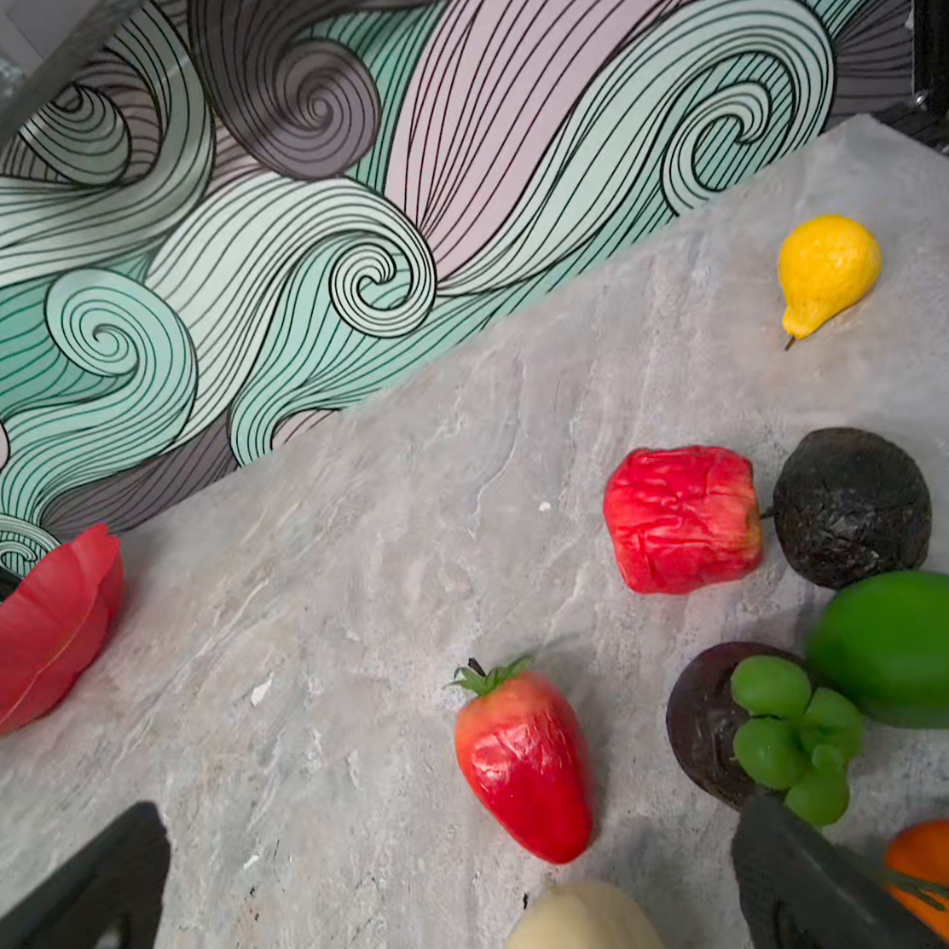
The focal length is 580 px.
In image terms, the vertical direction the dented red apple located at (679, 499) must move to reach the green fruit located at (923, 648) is down.
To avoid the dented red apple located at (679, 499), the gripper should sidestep left.
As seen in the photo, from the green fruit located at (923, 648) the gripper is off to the left.
